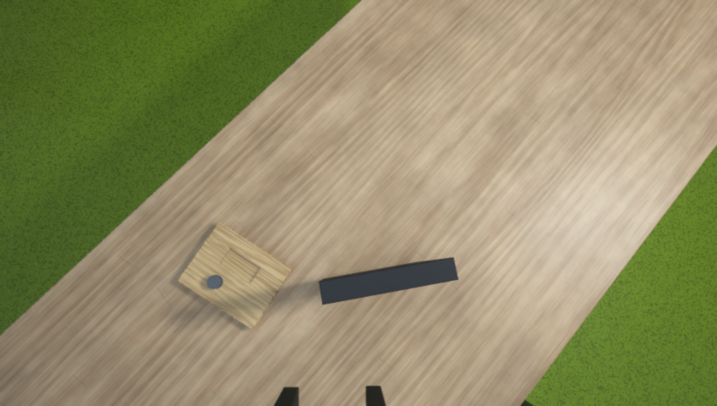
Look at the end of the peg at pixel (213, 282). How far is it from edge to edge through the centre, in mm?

16

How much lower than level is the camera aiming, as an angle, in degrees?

79

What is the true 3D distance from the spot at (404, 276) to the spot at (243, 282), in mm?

226

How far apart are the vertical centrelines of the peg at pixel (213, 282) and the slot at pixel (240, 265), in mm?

34

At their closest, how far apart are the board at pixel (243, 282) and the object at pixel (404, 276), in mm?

40

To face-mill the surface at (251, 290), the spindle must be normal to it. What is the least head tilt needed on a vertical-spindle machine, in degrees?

0

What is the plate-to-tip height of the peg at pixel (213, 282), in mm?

10

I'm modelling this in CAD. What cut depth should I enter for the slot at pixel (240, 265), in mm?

4

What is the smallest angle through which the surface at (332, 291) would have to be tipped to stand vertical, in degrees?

90

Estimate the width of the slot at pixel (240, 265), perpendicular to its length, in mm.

22

